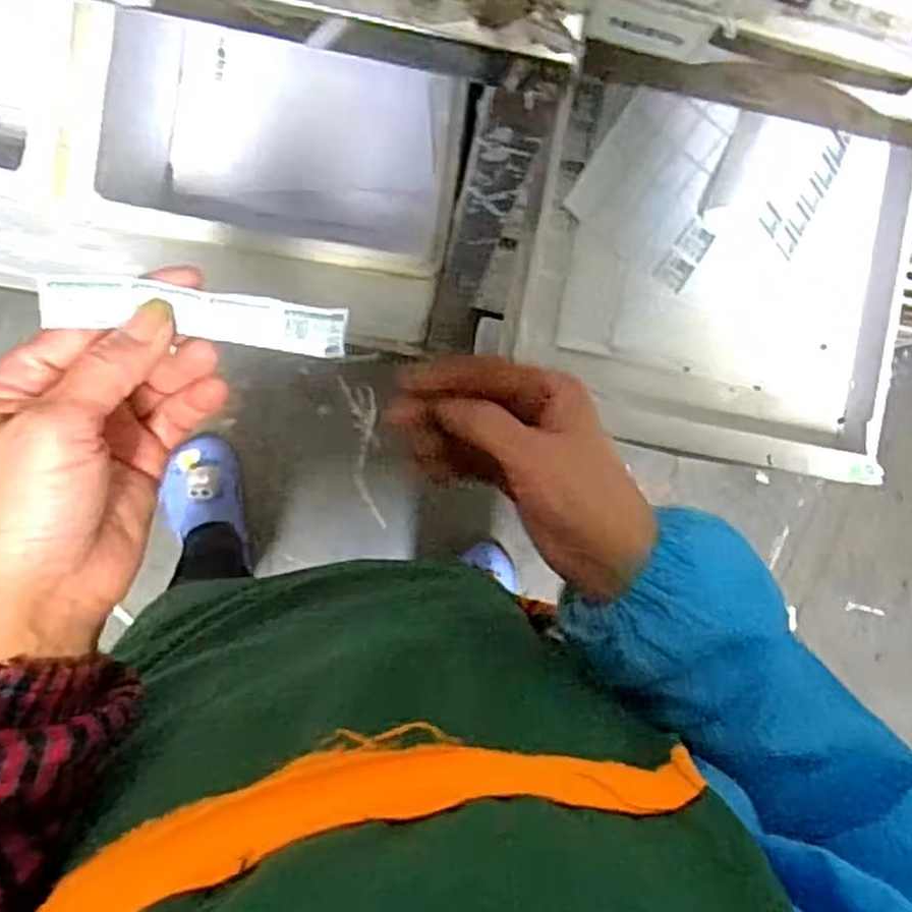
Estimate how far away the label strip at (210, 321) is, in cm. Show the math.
Edges: (37, 296), (346, 331)
Real span: about 12.2 cm
Span in pixels = sqrt((346 - 37)^2 + (331 - 296)^2) = 311 px
Focal length: about 820 px
Depth = focal length * real span / span in pixels = 820 * 12.2 / 311 = 32.2 cm
